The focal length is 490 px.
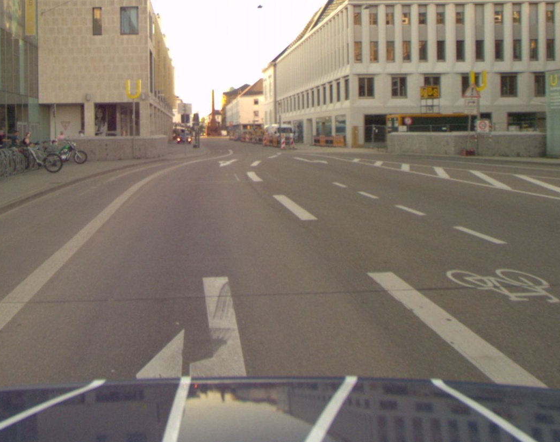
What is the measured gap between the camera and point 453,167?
64.1 feet

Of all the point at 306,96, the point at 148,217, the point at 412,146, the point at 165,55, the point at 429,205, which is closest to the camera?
the point at 148,217

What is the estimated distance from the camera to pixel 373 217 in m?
9.02

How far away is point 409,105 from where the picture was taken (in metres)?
45.2

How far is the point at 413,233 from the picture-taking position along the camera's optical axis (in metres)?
7.81

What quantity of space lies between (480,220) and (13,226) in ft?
25.9

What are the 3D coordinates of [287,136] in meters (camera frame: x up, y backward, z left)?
(8.11, -47.28, -0.32)

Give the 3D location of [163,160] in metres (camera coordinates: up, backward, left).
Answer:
(3.01, -24.45, 6.16)

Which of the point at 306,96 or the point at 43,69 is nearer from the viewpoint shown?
the point at 43,69

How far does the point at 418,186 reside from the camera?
13.1 m

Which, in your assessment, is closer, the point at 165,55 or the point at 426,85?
the point at 426,85

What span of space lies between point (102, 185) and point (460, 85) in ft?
130

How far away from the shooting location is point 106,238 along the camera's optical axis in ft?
24.3

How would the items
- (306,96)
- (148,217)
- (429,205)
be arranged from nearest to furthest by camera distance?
(148,217)
(429,205)
(306,96)

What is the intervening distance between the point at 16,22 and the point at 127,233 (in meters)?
34.3

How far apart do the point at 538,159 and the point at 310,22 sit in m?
49.6

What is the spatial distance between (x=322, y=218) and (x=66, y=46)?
3862 centimetres

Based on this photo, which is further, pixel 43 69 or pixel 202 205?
pixel 43 69

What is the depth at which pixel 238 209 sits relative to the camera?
9928mm

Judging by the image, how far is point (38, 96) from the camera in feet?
128

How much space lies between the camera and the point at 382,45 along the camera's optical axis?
144ft

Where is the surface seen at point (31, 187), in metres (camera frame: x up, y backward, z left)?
(0.86, -13.05, 7.17)

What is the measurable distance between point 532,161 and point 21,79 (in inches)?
1492
